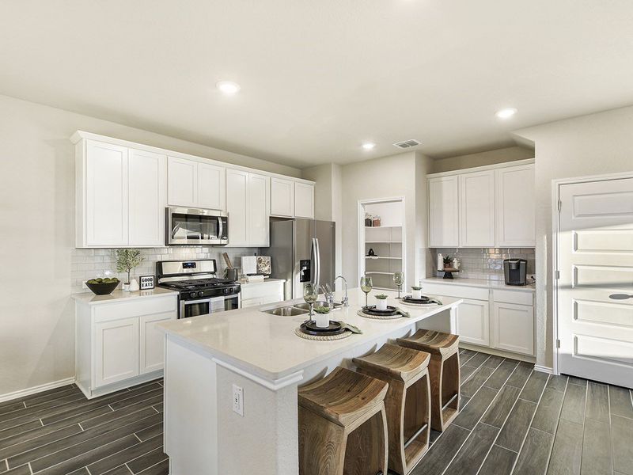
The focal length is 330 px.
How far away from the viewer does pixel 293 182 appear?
539cm

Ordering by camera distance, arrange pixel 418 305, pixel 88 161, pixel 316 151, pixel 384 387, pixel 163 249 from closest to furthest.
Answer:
pixel 384 387, pixel 418 305, pixel 88 161, pixel 163 249, pixel 316 151

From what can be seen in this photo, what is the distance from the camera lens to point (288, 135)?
4.22 meters

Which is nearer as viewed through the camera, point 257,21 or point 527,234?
point 257,21

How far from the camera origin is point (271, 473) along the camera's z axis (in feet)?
4.46

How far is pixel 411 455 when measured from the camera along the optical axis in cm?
213

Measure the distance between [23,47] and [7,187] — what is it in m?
1.40

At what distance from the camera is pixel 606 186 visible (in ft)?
10.8

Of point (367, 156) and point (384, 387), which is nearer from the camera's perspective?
point (384, 387)

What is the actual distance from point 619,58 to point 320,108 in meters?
2.37

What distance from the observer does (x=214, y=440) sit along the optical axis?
1673 mm

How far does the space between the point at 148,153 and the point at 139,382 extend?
241 cm

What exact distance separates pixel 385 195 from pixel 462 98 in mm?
2122

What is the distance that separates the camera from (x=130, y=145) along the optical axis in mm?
3520

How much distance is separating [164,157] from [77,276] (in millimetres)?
1551

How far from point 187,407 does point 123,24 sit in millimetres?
2324

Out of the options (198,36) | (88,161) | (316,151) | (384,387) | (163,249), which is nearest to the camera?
(384,387)

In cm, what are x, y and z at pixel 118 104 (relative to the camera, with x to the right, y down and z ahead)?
(-191, -128, 322)

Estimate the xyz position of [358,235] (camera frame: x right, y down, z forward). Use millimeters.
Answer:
(688, -32, 5434)

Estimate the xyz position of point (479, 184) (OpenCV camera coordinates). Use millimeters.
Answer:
(2236, -734, 4594)

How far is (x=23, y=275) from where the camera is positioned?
10.3 ft

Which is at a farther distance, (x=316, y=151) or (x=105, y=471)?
(x=316, y=151)

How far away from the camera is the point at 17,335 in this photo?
3.10m
